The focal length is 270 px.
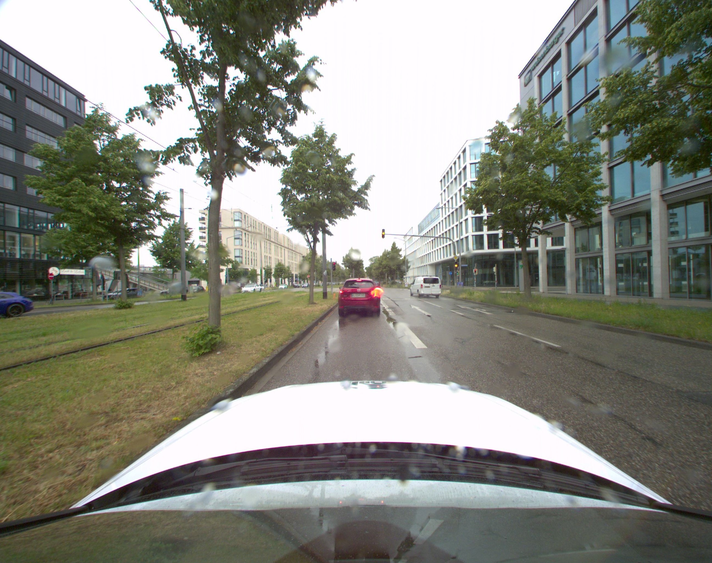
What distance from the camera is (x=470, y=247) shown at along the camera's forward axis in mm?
50629

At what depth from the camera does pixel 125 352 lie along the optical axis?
5.69m

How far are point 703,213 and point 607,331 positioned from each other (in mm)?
20836

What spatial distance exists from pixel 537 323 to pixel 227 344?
9572 mm

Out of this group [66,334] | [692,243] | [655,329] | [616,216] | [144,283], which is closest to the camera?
[655,329]

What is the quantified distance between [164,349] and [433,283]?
65.2ft

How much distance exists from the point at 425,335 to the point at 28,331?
12.9 metres

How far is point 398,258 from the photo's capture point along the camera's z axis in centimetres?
7075

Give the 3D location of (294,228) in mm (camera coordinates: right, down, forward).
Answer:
(-3658, -2795, 14548)

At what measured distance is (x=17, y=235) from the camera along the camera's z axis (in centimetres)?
3034

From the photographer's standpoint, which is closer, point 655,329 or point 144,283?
point 655,329

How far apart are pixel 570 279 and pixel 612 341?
968 inches

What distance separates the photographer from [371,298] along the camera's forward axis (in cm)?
1115

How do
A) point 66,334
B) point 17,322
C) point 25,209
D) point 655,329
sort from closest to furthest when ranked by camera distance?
point 655,329 < point 66,334 < point 17,322 < point 25,209

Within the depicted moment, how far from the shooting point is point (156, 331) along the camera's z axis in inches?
307

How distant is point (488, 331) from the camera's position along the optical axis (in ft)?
25.8

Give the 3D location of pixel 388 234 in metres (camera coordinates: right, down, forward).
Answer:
(2.56, -4.29, 25.32)

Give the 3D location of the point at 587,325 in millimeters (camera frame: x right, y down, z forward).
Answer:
(7496, 1480, 8830)

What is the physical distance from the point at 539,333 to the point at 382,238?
61.0 feet

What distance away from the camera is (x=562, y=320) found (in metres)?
9.76

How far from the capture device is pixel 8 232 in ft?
98.8

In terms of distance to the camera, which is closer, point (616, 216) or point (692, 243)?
point (692, 243)

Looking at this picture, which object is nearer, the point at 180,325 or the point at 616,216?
the point at 180,325
